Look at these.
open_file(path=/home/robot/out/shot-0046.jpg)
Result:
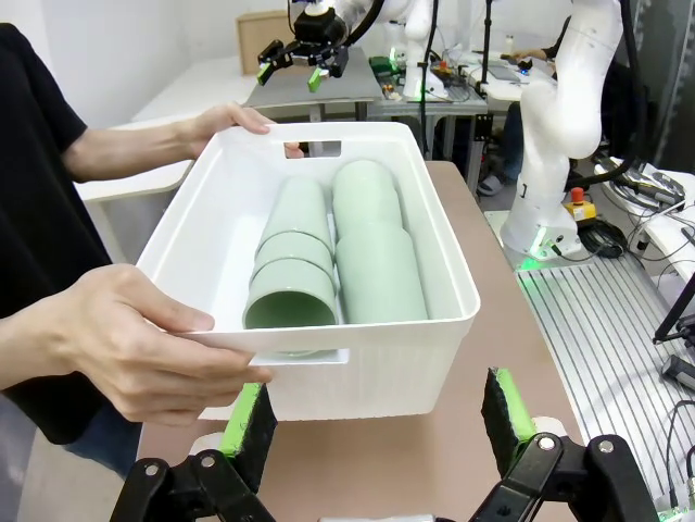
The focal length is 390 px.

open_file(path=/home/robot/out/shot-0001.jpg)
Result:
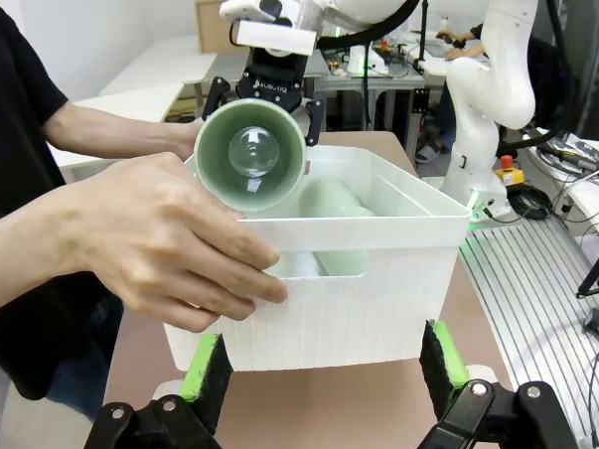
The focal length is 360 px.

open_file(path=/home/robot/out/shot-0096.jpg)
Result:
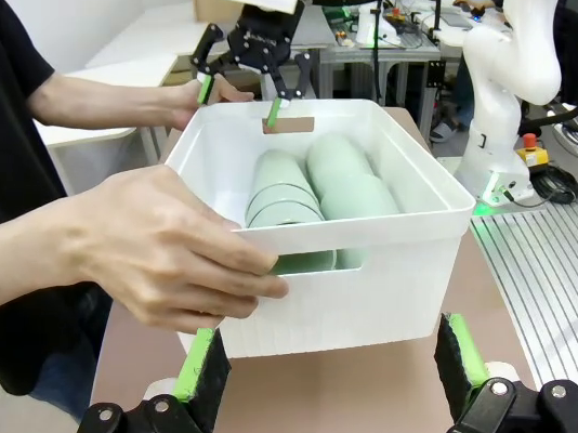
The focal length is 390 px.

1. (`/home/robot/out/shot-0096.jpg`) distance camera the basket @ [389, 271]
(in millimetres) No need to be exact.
approx. 292 mm
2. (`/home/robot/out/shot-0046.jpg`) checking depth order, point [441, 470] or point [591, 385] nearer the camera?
point [441, 470]
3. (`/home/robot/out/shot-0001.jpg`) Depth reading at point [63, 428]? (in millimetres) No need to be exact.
approx. 1148 mm
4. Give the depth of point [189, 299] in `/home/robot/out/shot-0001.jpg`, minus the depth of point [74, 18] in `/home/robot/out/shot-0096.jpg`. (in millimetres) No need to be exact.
-1645 mm
